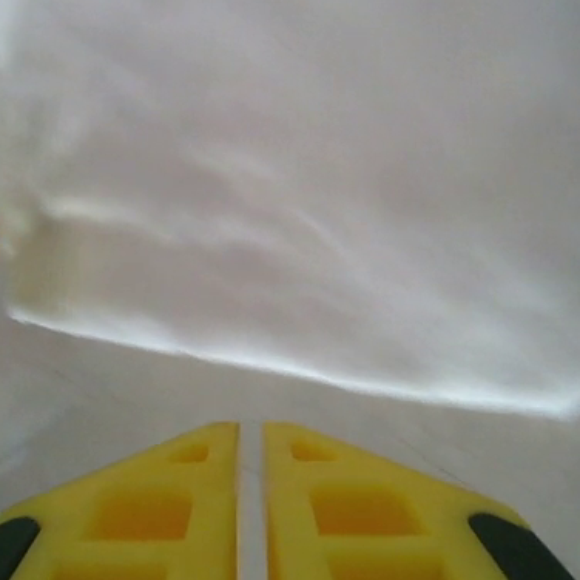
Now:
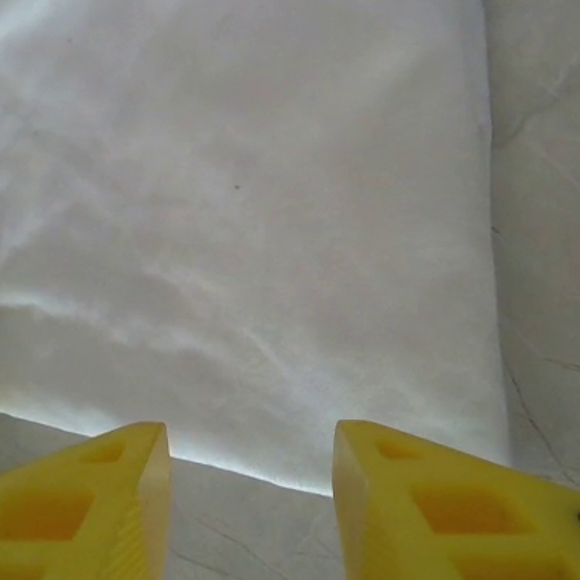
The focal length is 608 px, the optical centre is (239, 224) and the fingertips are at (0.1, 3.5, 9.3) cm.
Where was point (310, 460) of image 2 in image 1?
[375, 356]
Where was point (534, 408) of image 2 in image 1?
out of view
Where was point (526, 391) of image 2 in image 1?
out of view
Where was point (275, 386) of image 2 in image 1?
[334, 271]
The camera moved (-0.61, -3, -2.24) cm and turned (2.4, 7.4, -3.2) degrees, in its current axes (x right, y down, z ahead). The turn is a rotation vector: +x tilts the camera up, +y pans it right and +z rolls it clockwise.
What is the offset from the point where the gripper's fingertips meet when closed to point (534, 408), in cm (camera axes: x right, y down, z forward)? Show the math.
Match in image 1: out of view, so can't triangulate
Estimated depth ~ 14.1 cm
Right of the camera = (x - centre x) * depth / focal length = (534 - 239) * 14.1 / 608 = 6.8 cm
Down from the camera = (y - centre y) * depth / focal length = (408 - 224) * 14.1 / 608 = 4.3 cm
Offset = (right, down, depth) - fingertips = (6.8, 4.3, 14.1) - (0.1, 3.5, 9.3) = (6.7, 0.8, 4.8) cm
Would closing now pinch that exact spot? no
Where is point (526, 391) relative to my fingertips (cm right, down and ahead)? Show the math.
Match in image 1: out of view, so can't triangulate
Estimated depth ~ 14.1 cm
Right of the camera = (x - centre x) * depth / focal length = (526 - 239) * 14.1 / 608 = 6.7 cm
Down from the camera = (y - centre y) * depth / focal length = (391 - 224) * 14.1 / 608 = 3.9 cm
Offset = (right, down, depth) - fingertips = (6.7, 3.9, 14.1) - (0.1, 3.5, 9.3) = (6.6, 0.4, 4.8) cm
Would closing now pinch that exact spot? no
